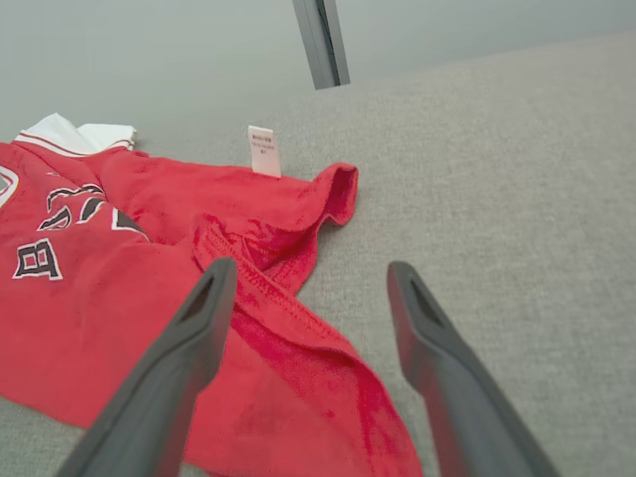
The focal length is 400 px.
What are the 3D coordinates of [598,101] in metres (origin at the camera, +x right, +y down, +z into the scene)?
(0.182, -0.089, 0.252)

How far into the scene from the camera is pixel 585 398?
12.5cm

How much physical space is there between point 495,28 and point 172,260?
0.63 meters

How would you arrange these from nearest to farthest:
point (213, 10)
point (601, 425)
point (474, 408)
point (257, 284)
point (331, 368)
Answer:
point (474, 408), point (601, 425), point (331, 368), point (257, 284), point (213, 10)

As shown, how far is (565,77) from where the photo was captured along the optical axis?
11.46 inches

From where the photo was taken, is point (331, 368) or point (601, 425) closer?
point (601, 425)

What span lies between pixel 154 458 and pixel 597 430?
0.13 m

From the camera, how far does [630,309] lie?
0.14 metres

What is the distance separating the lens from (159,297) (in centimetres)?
18.2

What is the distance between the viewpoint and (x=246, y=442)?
0.13 meters

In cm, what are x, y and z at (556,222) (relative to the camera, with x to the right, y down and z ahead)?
(11.0, -0.8, 18.1)

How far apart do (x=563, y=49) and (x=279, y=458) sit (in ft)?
1.26

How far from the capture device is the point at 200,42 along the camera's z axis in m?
0.68

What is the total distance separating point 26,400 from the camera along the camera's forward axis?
180 mm

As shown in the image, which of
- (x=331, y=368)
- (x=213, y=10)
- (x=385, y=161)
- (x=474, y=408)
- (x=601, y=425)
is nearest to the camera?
(x=474, y=408)

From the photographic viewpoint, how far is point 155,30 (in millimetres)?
673

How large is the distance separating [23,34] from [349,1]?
0.59 metres

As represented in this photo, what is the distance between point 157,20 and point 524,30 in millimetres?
590

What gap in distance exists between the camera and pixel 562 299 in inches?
5.99

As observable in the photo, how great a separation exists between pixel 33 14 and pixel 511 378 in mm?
900

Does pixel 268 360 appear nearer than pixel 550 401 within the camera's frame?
No

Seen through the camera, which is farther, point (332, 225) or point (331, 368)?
point (332, 225)

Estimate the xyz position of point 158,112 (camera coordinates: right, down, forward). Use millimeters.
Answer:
(-311, -247, 767)
